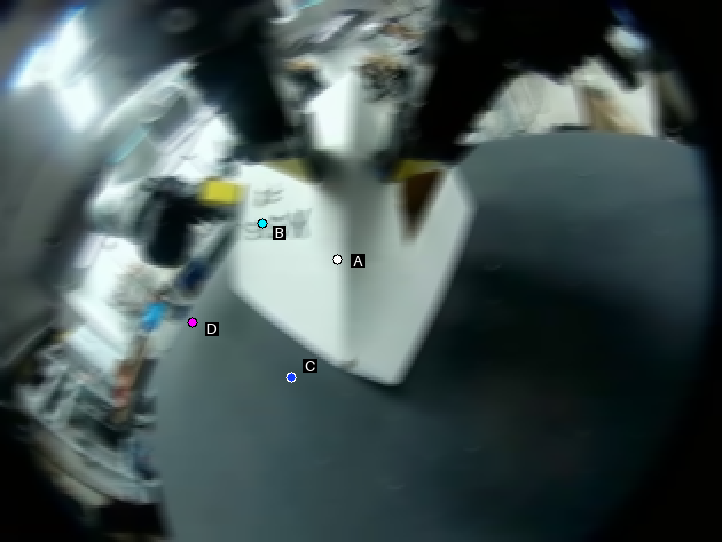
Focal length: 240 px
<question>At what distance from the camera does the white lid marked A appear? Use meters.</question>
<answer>0.102 m.</answer>
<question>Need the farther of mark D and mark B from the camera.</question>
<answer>Mark D.</answer>
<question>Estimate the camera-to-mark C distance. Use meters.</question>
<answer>0.169 m.</answer>
